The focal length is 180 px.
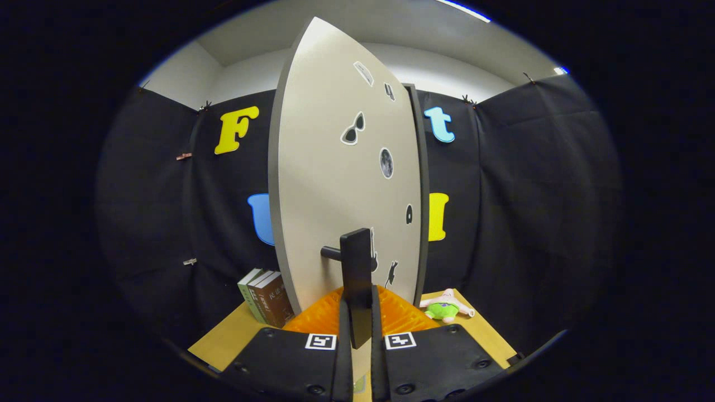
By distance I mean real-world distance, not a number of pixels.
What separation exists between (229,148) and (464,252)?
4.466ft

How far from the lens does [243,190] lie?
2.280ft

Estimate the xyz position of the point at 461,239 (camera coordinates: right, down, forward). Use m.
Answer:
(0.524, 0.188, 0.861)

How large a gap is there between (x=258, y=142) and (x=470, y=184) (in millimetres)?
1068

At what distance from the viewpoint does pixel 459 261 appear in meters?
0.875

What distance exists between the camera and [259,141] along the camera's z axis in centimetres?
68.5

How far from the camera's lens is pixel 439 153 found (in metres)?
0.804

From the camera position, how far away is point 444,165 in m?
0.812

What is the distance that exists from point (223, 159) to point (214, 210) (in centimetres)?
28.3

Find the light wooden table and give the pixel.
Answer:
(229,338)

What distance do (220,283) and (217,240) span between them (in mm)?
290

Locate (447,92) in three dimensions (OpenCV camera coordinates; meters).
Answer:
(0.638, -0.995, 0.991)

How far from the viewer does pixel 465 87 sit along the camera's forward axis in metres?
0.989

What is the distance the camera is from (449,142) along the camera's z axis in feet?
2.641

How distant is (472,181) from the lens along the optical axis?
2.749 feet
